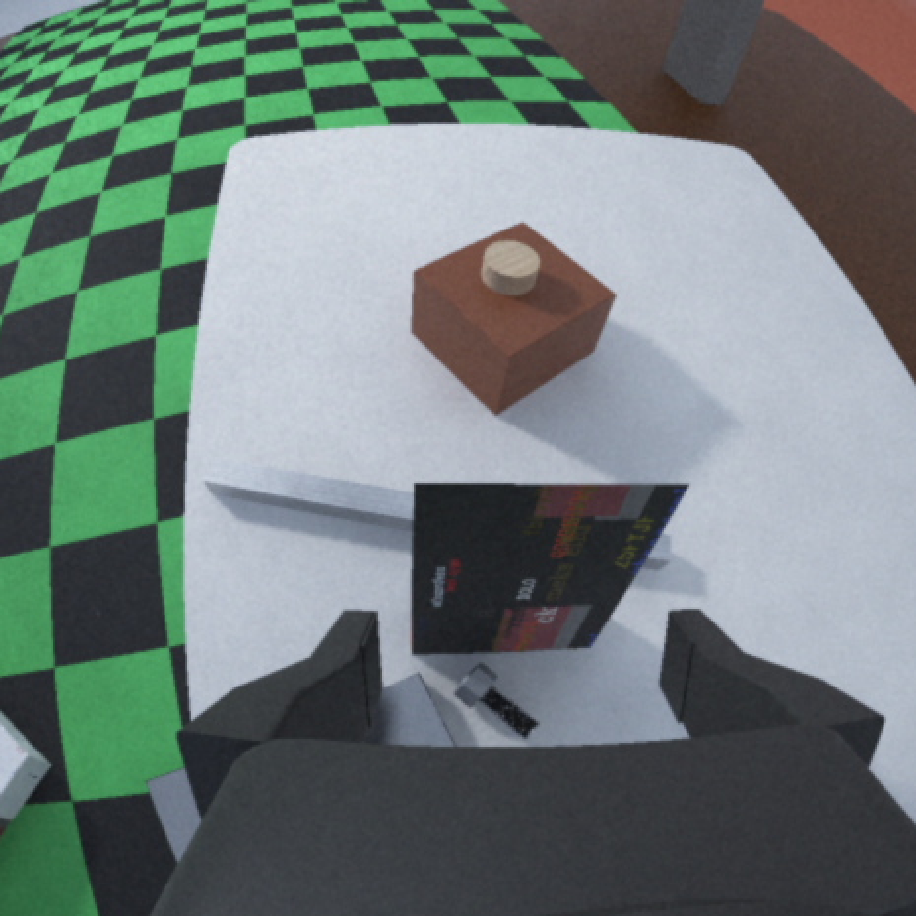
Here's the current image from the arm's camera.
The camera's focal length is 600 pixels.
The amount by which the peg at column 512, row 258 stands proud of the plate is 10 millimeters.
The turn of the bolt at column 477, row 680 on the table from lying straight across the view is 42 degrees.
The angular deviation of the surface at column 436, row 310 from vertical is 0 degrees.
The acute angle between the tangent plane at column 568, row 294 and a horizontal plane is 0 degrees.
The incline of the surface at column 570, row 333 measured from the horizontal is 89 degrees.
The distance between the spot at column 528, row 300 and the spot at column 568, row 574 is 117 millimeters.
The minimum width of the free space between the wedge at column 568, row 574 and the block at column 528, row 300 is 79 millimeters.
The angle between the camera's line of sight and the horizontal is 59 degrees.
